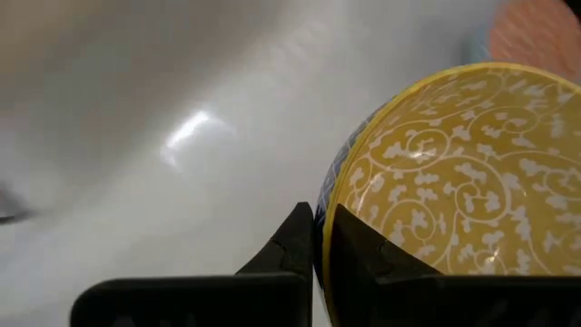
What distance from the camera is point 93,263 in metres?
0.32

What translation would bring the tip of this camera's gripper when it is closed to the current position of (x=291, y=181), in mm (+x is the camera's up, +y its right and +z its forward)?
(2, -12, 233)

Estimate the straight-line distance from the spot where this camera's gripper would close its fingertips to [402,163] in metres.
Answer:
0.05

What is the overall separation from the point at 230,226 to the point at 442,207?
10.08 inches

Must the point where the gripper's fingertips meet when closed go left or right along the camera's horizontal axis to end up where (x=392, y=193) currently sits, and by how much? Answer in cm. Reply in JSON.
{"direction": "right", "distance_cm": 3.4}

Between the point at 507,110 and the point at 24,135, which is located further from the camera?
the point at 24,135

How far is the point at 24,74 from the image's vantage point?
302 millimetres

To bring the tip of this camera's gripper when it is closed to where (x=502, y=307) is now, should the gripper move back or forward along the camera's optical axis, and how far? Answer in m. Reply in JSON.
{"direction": "back", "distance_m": 0.074}

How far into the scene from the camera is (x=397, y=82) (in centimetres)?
36.8

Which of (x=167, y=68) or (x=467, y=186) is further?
(x=167, y=68)

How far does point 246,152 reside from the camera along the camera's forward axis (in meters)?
0.34

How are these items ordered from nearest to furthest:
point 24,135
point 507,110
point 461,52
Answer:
point 507,110, point 24,135, point 461,52

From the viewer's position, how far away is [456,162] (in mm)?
134

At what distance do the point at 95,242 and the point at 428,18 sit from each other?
19.01 inches

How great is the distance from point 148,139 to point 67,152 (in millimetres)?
83

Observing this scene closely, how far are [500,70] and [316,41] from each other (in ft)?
0.91

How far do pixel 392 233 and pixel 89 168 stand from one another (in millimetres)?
324

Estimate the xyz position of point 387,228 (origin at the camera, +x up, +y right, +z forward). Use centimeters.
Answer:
(-2.7, 4.1, 12.8)

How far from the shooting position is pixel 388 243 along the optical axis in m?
0.07

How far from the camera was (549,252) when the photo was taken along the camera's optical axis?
129mm

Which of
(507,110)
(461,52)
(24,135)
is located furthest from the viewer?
(461,52)

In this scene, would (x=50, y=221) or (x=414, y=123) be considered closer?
(x=414, y=123)

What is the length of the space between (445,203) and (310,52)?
269mm

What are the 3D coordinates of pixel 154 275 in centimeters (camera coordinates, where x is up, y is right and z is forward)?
(-12.1, -15.4, 32.4)

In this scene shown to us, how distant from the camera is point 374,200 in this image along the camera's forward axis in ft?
0.42

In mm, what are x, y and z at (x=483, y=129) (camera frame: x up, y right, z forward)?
(16, 84, 128)

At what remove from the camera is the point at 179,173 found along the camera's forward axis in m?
0.33
